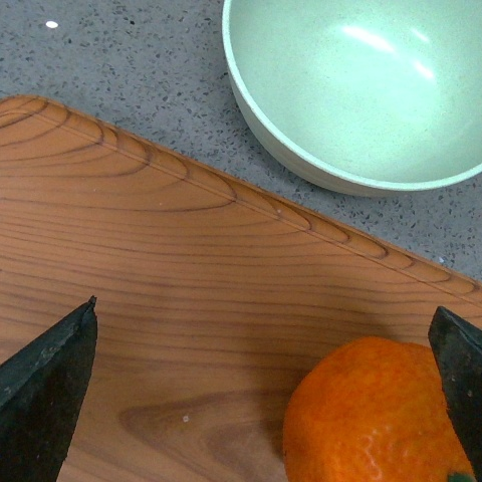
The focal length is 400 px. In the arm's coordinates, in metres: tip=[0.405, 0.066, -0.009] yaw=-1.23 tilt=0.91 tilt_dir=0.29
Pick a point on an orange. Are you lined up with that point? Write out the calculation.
Orange: pixel (371, 416)
Going straight down, the gripper lands at: (230, 358)
Offset right in the picture ≈ 0.036 m
Offset up in the picture ≈ -0.022 m
Picture right, in the arm's axes = (cos(yaw), sin(yaw)) = (cos(-1.23), sin(-1.23)) = (0.334, -0.942)
Picture up, in the arm's axes = (-sin(yaw), cos(yaw)) = (0.942, 0.334)
Move = offset right × picture right + offset up × picture up = 0.036 × (0.334, -0.942) + (-0.022) × (0.942, 0.334) = (-0.009, -0.041) m
New position = tip + move = (0.405, 0.066) + (-0.009, -0.041) = (0.396, 0.025) m
Distance to move = √((-0.009)² + (-0.041)²) = 0.042 m
Lined up (within 0.02 m)? 0.042 ≥ 0.02, so no
